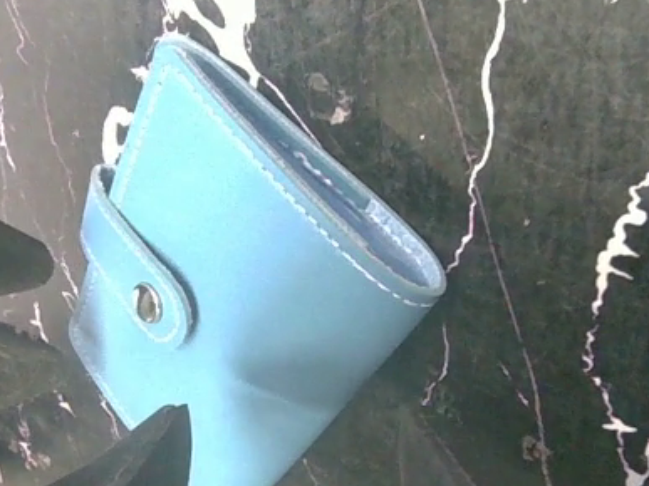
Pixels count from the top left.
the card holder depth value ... 147 millimetres.
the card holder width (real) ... 83 millimetres.
